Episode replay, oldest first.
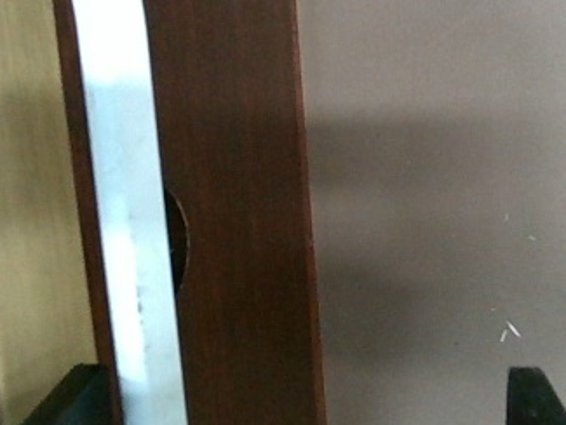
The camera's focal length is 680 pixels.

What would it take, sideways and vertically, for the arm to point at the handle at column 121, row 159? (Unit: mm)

34 mm left and 62 mm up should do it.

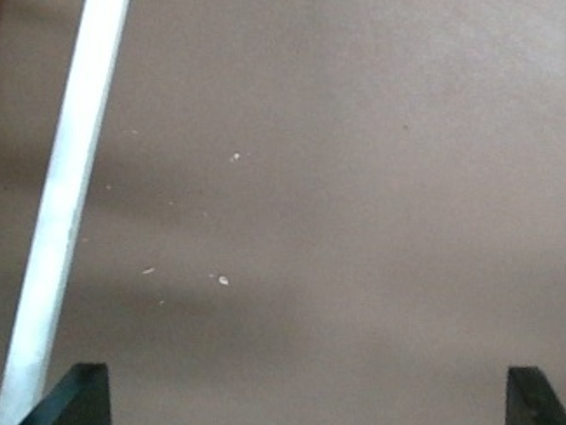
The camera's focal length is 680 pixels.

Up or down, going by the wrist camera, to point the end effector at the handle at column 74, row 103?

The answer is up.

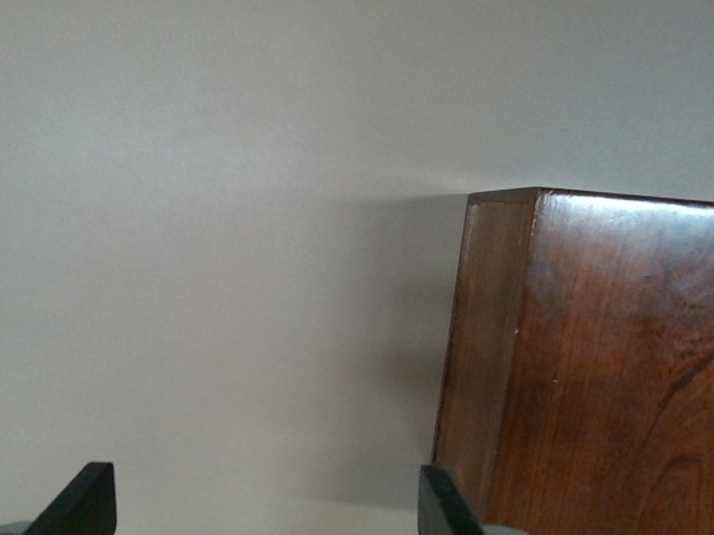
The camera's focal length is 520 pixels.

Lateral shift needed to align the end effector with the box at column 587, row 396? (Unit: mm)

It's 244 mm right.

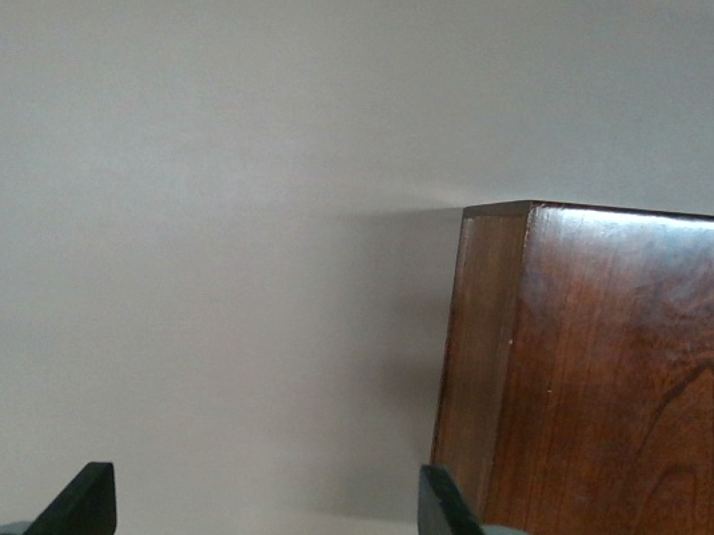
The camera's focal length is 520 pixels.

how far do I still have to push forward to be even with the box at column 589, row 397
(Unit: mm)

253 mm.

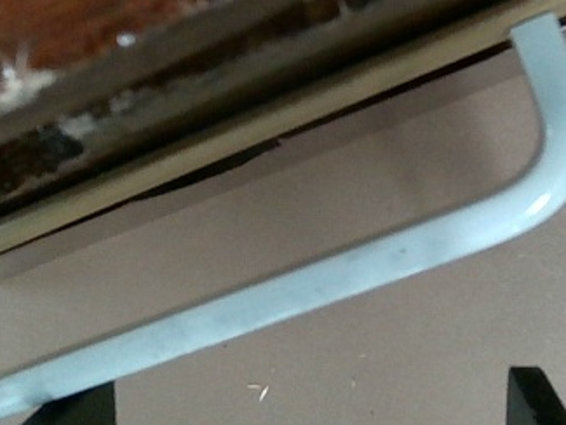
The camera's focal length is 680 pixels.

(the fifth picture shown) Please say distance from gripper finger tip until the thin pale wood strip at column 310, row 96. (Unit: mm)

90 mm in a straight line.

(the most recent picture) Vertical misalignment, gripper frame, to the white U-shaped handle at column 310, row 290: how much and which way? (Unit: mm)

The white U-shaped handle at column 310, row 290 is 42 mm up.

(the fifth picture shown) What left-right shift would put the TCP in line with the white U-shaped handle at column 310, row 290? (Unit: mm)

Close to 4 mm right.

